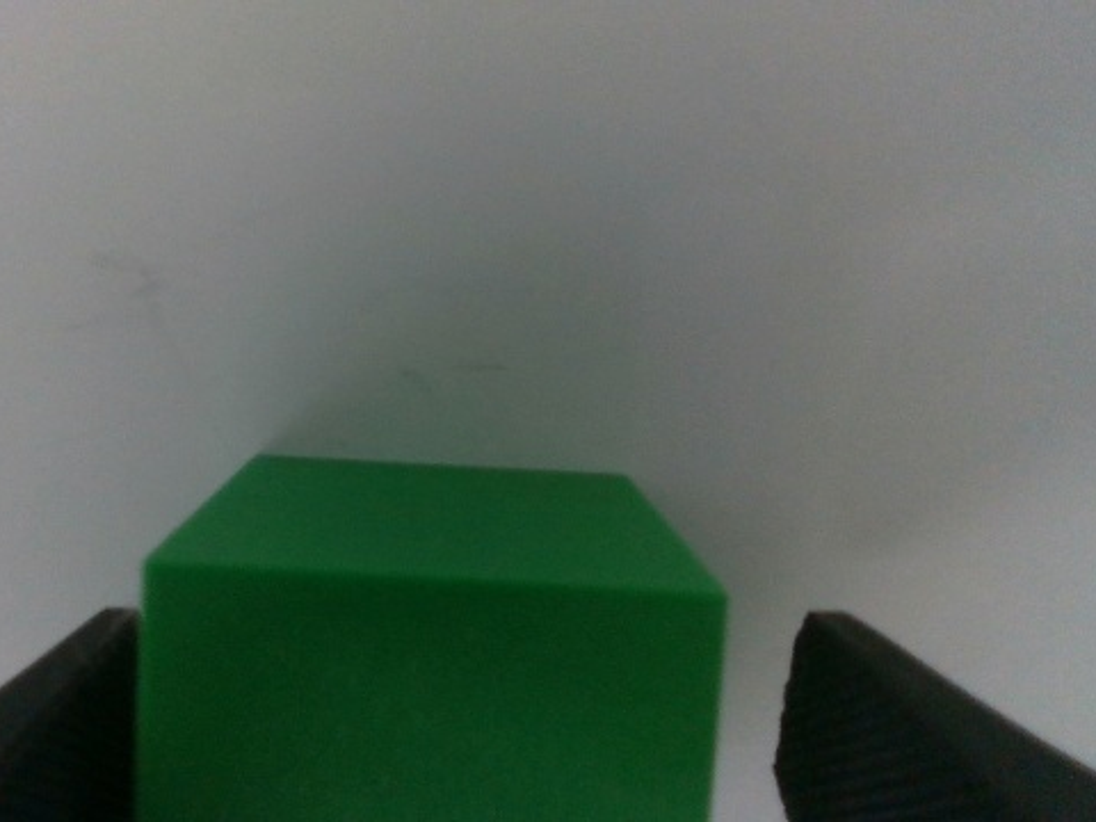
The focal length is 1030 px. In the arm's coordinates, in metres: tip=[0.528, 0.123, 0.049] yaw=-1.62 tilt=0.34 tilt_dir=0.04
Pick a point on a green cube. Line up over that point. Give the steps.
Green cube: at (437, 640)
Going straight down, the gripper lands at: (463, 694)
Error right in the image ≈ -0.003 m
Error up in the image ≈ 0.013 m
Image right, in the arm's axes = (cos(yaw), sin(yaw)) = (cos(-1.62), sin(-1.62)) = (-0.049, -0.999)
Image up, in the arm's axes = (-sin(yaw), cos(yaw)) = (0.999, -0.049)
Move = error right · image right + error up · image up = -0.003 · (-0.049, -0.999) + 0.013 · (0.999, -0.049) = (0.013, 0.002) m
New position = tip + move = (0.528, 0.123) + (0.013, 0.002) = (0.541, 0.125) m
Distance to move = √(0.013² + 0.002²) = 0.013 m
Lined up before moving (within 0.02 m)? 0.013 < 0.02, so yes
